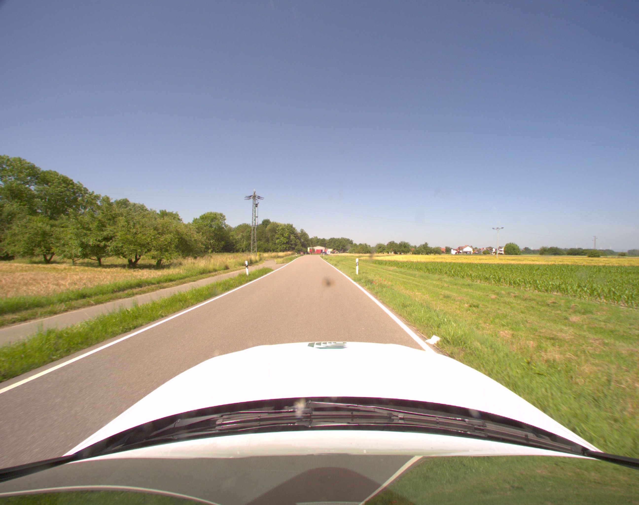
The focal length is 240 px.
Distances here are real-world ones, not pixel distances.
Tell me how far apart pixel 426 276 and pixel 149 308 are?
68.6 ft

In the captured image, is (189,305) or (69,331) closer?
(69,331)

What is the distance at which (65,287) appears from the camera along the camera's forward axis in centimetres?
971

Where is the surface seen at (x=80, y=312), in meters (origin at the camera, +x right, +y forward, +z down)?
(-7.59, 7.47, 1.89)

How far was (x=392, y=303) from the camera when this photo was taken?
21.5 ft

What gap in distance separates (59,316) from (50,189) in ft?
191

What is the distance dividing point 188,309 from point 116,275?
1105 cm

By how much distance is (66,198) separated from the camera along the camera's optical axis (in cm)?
4537

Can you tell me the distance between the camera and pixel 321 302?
723 cm

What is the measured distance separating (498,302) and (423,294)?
3.03 metres

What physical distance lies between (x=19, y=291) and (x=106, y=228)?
1562 centimetres

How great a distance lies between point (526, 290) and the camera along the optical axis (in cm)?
1285

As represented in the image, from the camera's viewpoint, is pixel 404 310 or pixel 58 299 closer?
pixel 404 310

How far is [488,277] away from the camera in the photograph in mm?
18180

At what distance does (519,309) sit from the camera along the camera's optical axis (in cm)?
913

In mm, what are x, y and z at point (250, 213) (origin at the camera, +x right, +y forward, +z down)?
(-14735, 48231, -7536)

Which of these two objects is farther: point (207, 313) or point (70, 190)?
point (70, 190)

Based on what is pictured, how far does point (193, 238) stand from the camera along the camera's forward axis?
73.7 feet

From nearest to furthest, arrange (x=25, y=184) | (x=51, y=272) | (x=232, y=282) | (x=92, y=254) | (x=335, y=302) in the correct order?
(x=335, y=302) < (x=232, y=282) < (x=51, y=272) < (x=92, y=254) < (x=25, y=184)

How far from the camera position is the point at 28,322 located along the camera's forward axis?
21.1ft

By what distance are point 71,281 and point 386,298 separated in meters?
14.3

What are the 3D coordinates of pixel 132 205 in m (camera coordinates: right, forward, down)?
(-46.66, 58.22, -11.09)

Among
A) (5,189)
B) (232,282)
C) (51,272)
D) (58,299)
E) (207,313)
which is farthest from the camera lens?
(5,189)
